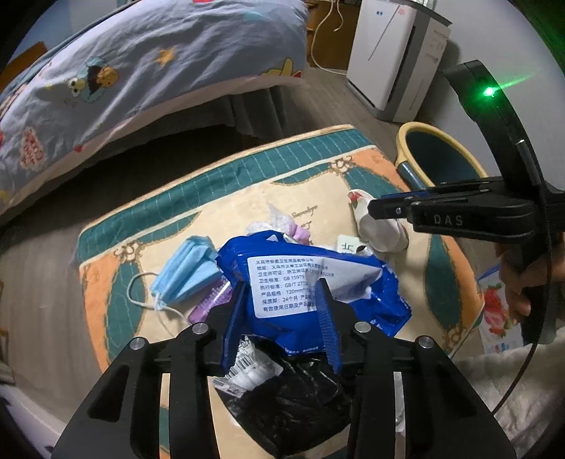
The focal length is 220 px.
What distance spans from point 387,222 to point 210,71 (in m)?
0.383

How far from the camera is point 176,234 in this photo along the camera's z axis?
0.246 metres

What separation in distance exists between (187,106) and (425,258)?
50.0cm

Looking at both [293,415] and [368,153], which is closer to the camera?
[293,415]

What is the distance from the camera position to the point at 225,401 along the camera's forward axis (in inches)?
5.19

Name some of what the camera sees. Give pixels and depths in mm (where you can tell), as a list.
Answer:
- white appliance (392, 56)
- black plastic bag (299, 398): 118 mm
- cartoon quilt (123, 81)
- crumpled blue wipes packet (306, 279): 122 mm
- blue face mask (187, 271): 199 mm
- wrapper (381, 232): 199 mm

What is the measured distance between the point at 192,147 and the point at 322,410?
0.747 metres

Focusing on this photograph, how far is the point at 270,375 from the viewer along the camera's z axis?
12.9 centimetres

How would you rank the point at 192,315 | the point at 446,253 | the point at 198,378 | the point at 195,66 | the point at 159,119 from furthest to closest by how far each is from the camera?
1. the point at 159,119
2. the point at 195,66
3. the point at 446,253
4. the point at 192,315
5. the point at 198,378

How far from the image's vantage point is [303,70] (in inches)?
13.14

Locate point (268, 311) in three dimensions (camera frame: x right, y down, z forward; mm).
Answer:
(-7, 41, 108)

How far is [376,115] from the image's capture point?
0.800 meters

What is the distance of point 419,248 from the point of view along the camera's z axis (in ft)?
0.826

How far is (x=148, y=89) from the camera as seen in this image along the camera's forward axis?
302 millimetres

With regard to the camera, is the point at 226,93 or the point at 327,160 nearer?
the point at 327,160

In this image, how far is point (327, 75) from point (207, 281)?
132.6 centimetres

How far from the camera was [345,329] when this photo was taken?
0.075 metres

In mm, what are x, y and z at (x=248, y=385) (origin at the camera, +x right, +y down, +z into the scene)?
(-25, 110, 128)
